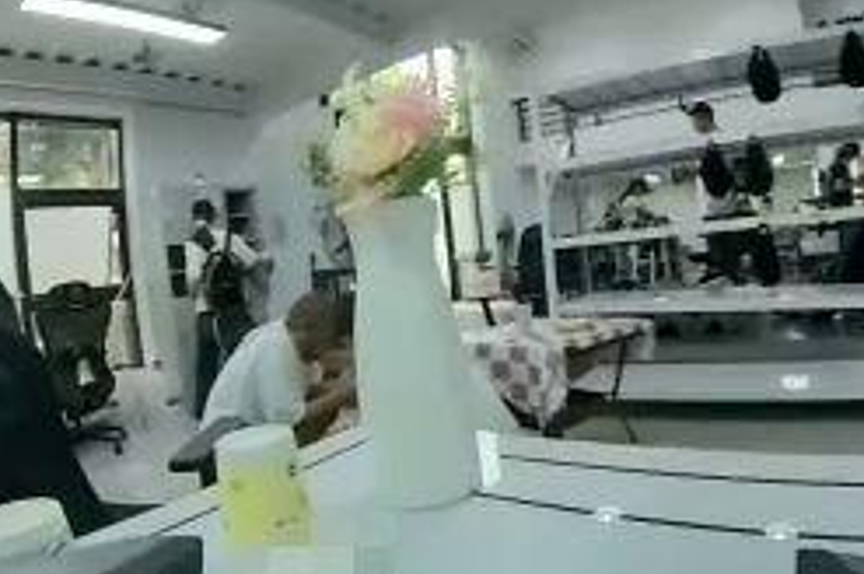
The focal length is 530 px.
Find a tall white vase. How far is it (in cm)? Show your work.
Position in the image: (411, 365)
Edges: (359, 363), (459, 345)
Apparent size = √((459 - 359)² + (363 - 345)²) = 102 px
True size ≈ 7.8 cm
Distance from the camera = focal length × true size / apparent size = 530 × 7.8 / 102 = 40.5 cm
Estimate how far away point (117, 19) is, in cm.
234.0
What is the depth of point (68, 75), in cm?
333.7
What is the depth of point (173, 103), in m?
4.17
